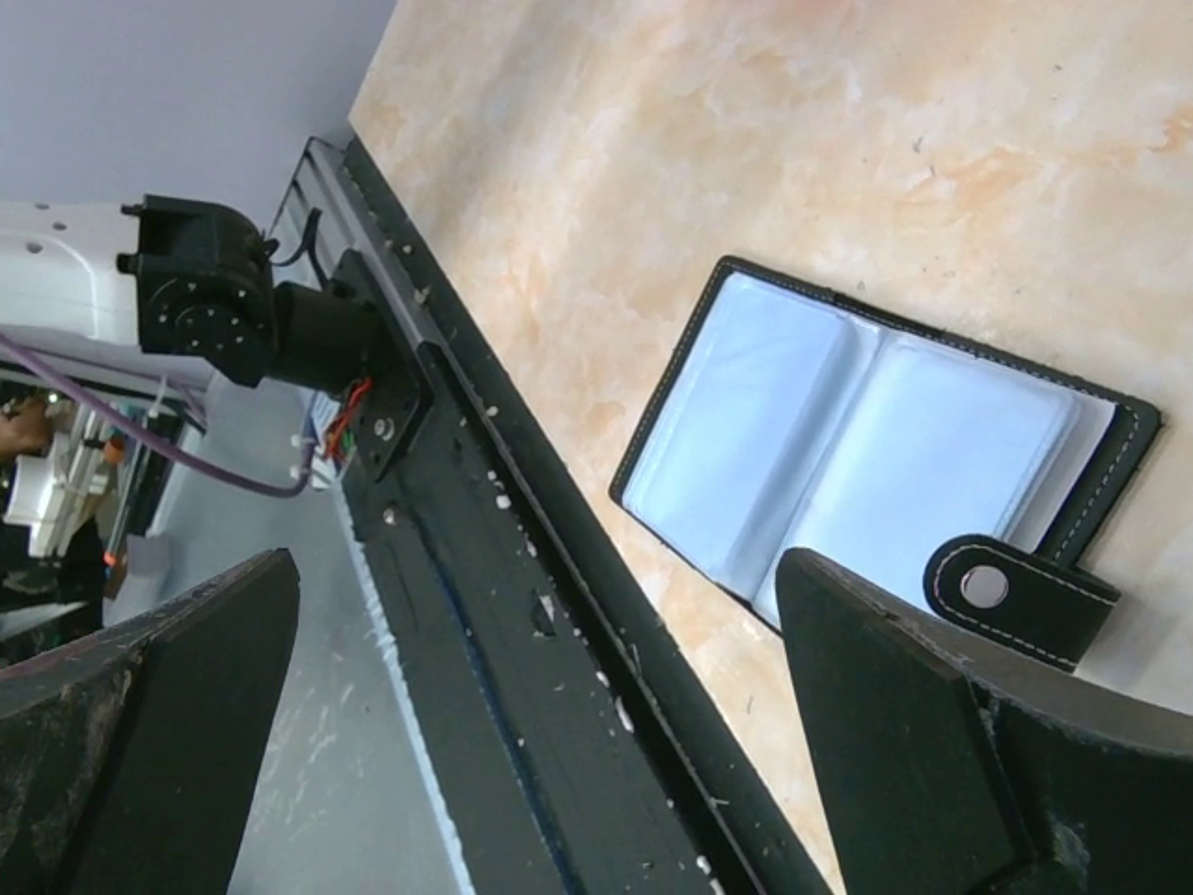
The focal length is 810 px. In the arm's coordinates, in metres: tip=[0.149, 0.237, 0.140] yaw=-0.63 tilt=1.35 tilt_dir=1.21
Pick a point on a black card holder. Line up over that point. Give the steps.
Black card holder: at (1042, 623)
Going straight down, the gripper lands at: (890, 630)
Error right in the image: about 0.048 m
Error up in the image: about -0.006 m
Image right, in the arm's axes = (cos(yaw), sin(yaw)) = (cos(-0.63), sin(-0.63)) = (0.808, -0.589)
Image up, in the arm's axes = (-sin(yaw), cos(yaw)) = (0.589, 0.808)
Move = error right * image right + error up * image up = 0.048 * (0.808, -0.589) + (-0.006) * (0.589, 0.808) = (0.035, -0.033) m
Goal = tip + move = (0.149, 0.237) + (0.035, -0.033) = (0.184, 0.204) m
Length of the move = sqrt(0.035^2 + (-0.033)^2) = 0.048 m
Already lined up (within 0.02 m)? 0.048 >= 0.02, so no
